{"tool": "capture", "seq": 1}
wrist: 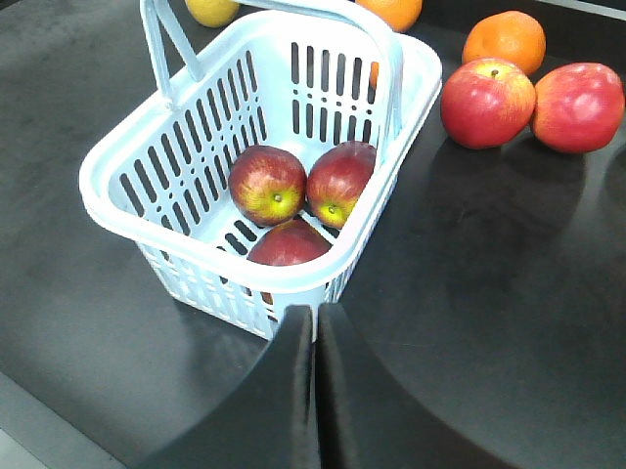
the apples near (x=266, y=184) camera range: 16.2 inches.
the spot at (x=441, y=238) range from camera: 17.7 inches.
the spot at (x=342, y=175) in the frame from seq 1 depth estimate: 16.4 inches.
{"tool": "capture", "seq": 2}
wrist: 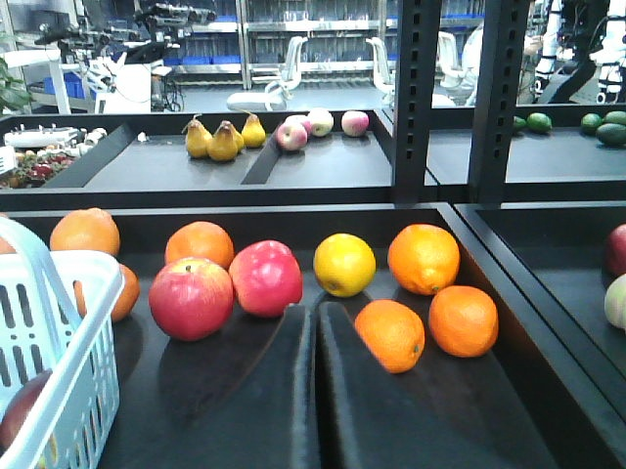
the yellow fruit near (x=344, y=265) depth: 24.4 inches.
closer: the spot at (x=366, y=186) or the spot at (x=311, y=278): The spot at (x=311, y=278).
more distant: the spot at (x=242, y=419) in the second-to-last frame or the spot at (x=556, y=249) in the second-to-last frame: The spot at (x=556, y=249) in the second-to-last frame.
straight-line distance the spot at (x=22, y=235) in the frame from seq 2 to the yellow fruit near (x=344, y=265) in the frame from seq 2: 14.2 inches.
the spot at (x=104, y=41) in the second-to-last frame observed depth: 26.9 inches.
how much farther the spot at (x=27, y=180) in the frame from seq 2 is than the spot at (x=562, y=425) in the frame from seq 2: 27.4 inches.
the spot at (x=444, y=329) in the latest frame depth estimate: 20.5 inches.
